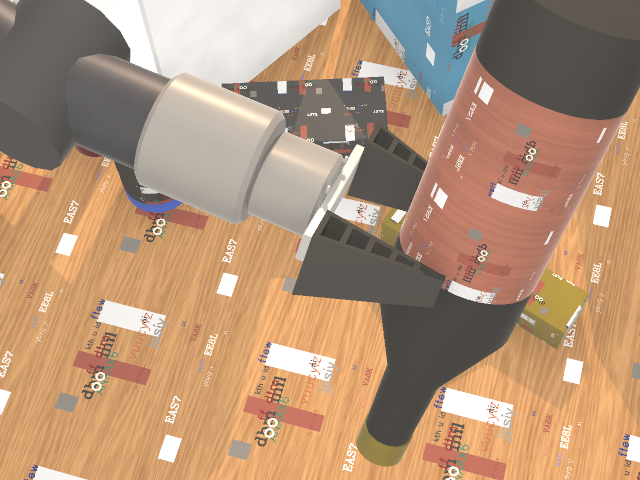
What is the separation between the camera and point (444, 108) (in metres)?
1.007

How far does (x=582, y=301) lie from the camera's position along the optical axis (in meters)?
0.888

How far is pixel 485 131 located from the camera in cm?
48.8

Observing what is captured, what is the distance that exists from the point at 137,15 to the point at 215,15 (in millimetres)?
177

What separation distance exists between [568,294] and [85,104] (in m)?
0.483

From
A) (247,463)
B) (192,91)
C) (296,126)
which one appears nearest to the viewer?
(192,91)

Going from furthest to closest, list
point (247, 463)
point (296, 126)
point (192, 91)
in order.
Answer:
point (296, 126) → point (247, 463) → point (192, 91)

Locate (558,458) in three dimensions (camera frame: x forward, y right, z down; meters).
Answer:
(0.867, 0.192, 0.176)

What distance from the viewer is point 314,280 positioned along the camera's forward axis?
1.711ft

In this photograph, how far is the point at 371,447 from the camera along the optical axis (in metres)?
0.632

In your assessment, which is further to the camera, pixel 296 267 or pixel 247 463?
pixel 296 267

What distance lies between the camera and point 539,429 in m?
0.879

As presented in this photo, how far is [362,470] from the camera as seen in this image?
86.7 centimetres

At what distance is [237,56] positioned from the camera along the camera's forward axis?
0.995m

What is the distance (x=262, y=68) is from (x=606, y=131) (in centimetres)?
60.1

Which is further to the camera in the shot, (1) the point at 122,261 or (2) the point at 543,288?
(1) the point at 122,261

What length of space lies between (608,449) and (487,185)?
1.470 ft

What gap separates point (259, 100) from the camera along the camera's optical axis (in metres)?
0.944

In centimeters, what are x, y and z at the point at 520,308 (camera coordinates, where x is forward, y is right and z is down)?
(55.1, 10.3, 3.5)

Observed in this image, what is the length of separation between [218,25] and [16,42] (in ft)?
1.312

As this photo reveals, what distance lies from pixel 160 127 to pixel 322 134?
39.3 centimetres

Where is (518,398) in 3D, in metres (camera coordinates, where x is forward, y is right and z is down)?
(0.891, 0.164, 0.131)

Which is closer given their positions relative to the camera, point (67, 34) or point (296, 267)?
point (67, 34)
